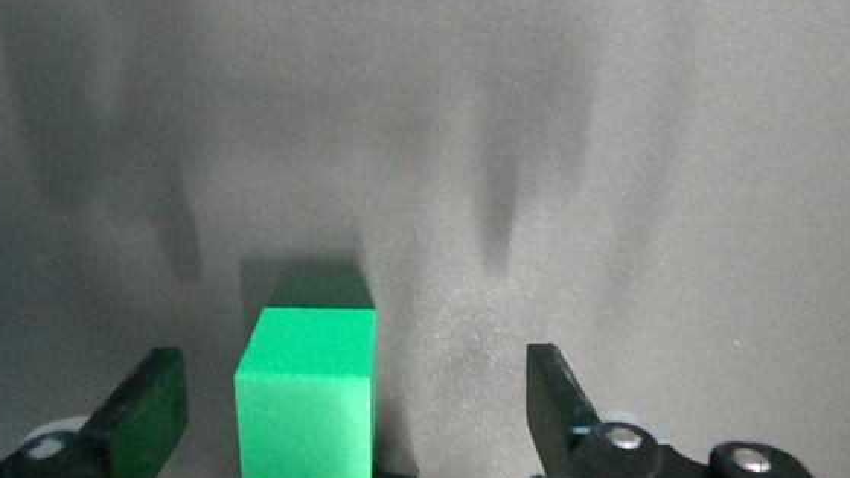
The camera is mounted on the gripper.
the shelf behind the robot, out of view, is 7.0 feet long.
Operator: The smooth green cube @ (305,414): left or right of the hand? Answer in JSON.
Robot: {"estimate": "left"}
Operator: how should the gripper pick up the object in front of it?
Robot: center it, then squeeze its opposite flat sides gently
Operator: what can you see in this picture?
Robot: a green block, two black gripper fingers, a grey surface
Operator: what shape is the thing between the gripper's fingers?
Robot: it's a block shaped like a cube, with flat sides and straight edges.
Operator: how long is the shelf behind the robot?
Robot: the shelf is 7.0 feet long.
